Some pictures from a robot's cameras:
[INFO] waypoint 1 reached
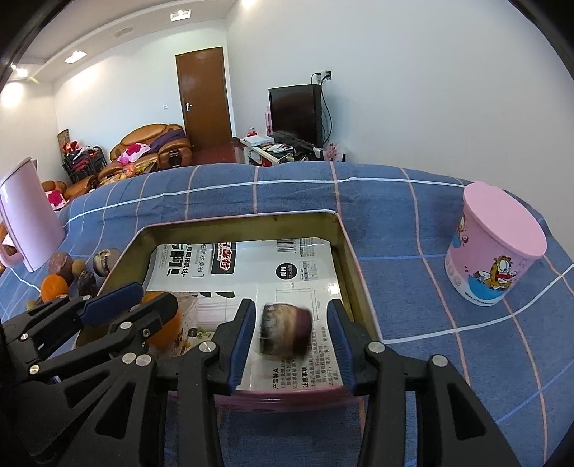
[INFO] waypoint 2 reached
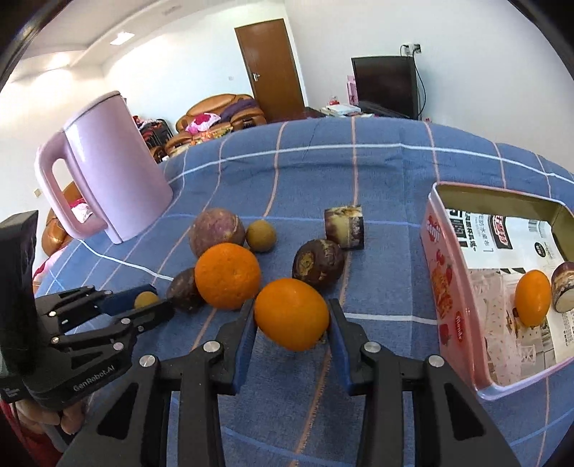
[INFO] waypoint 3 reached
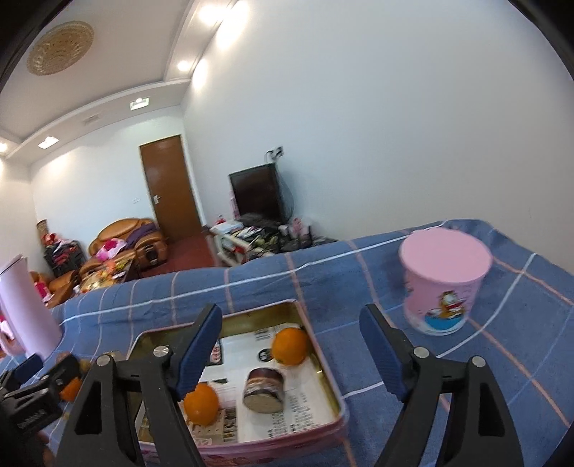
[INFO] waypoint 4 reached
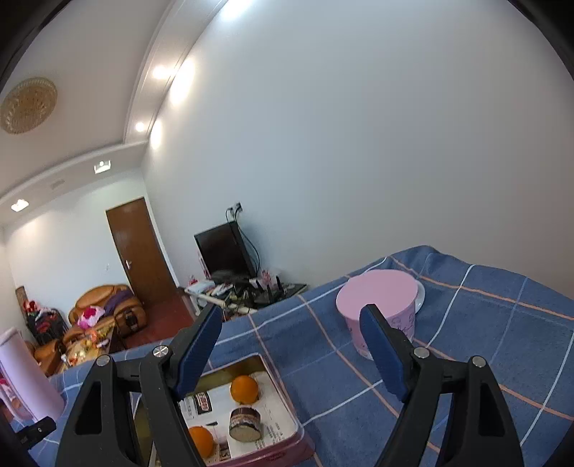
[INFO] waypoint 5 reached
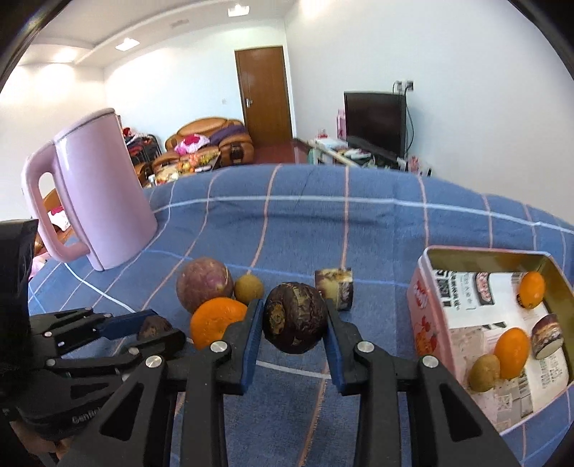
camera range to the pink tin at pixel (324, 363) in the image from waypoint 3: 0.14 m
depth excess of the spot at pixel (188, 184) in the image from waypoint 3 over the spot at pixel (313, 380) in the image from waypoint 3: 3.76 m
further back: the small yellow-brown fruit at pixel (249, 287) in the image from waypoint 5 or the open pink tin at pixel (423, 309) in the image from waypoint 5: The small yellow-brown fruit
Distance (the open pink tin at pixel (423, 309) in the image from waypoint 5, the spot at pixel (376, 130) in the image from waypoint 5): 1.63 m
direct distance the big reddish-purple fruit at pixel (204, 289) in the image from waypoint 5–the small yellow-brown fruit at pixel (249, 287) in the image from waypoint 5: 0.04 m
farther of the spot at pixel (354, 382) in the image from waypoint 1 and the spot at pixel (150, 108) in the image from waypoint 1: The spot at pixel (150, 108) in the image from waypoint 1
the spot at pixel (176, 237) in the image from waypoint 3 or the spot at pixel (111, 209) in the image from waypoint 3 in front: The spot at pixel (111, 209) in the image from waypoint 3
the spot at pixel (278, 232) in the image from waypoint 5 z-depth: 0.24 m
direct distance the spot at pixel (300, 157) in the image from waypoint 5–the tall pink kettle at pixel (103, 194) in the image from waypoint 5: 3.27 m
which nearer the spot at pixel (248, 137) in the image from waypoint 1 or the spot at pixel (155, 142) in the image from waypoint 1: The spot at pixel (248, 137) in the image from waypoint 1
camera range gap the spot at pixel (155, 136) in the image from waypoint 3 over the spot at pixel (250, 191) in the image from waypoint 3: 1.56 m
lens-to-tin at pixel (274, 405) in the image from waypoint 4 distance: 0.22 m
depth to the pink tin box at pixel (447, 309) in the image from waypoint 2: 0.10 m
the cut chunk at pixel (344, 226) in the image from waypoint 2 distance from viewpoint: 0.15 m
